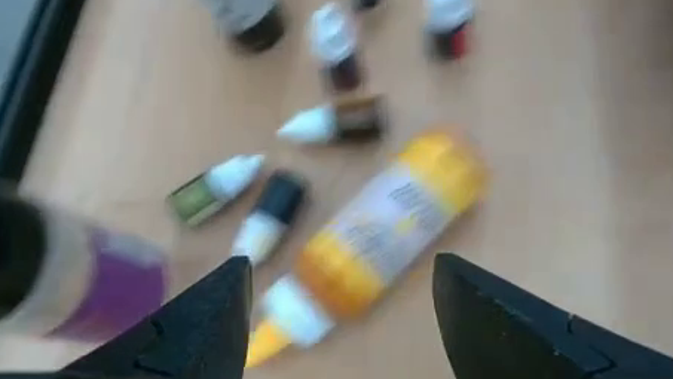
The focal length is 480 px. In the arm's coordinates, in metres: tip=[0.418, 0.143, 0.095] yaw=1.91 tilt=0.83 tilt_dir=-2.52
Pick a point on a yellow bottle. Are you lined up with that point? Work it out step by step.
Yellow bottle: at (388, 237)
Going straight down, the gripper lands at: (389, 333)
Gap right in the picture ≈ 0.006 m
Gap up in the picture ≈ 0.029 m
Picture right, in the arm's axes = (cos(yaw), sin(yaw)) = (cos(1.91), sin(1.91)) = (-0.333, 0.943)
Picture up, in the arm's axes = (-sin(yaw), cos(yaw)) = (-0.943, -0.333)
Move = gap right × picture right + gap up × picture up = 0.006 × (-0.333, 0.943) + 0.029 × (-0.943, -0.333) = (-0.029, -0.004) m
Target = tip + move = (0.418, 0.143) + (-0.029, -0.004) = (0.389, 0.139) m
Length of the move = √((-0.029)² + (-0.004)²) = 0.029 m
Lined up (within 0.02 m)? 0.029 ≥ 0.02, so no
